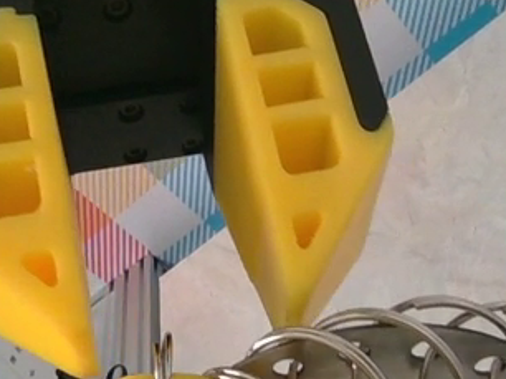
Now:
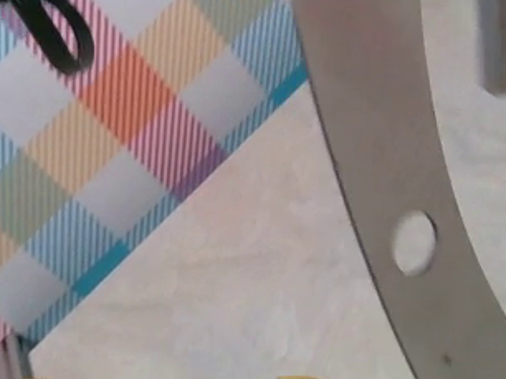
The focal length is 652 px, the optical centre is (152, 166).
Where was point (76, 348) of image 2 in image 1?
[197, 284]
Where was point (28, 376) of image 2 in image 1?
[156, 299]
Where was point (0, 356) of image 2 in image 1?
[137, 273]
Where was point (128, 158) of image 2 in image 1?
hidden
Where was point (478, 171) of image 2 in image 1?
out of view
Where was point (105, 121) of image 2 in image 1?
hidden
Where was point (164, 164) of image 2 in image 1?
hidden
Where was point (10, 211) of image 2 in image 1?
hidden
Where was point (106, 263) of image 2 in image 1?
hidden
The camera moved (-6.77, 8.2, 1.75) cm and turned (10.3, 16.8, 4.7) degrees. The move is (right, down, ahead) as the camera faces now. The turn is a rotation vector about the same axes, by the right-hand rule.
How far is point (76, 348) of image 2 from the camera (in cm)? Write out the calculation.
Match in image 1: (197, 284)
Lens distortion: small
With the camera's turn undone = (197, 284) rotated by (-10.3, -16.8, -4.7) degrees = (16, 419)
Disparity in y = 419 - 348 = 71 px
Pixels from centre = 419 - 166 = 253 px
Depth = (focal length * move down - pixels from centre * move ahead) / disparity = (652 * 8.2 - 253 * 1.75) / 71 = (5346.4 - 442.75) / 71 = 4903.65 / 71 = 69.1 cm
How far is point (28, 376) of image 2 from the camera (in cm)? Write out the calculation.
Match in image 1: (156, 299)
Lens distortion: small
With the camera's turn undone = (156, 299) rotated by (-10.3, -16.8, -4.7) degrees = (-29, 444)
Disparity in y = 444 - 376 = 68 px
Pixels from centre = 444 - 166 = 278 px
Depth = (focal length * move down - pixels from centre * move ahead) / disparity = (652 * 8.2 - 278 * 1.75) / 68 = (5346.4 - 486.5) / 68 = 4859.9 / 68 = 71.5 cm
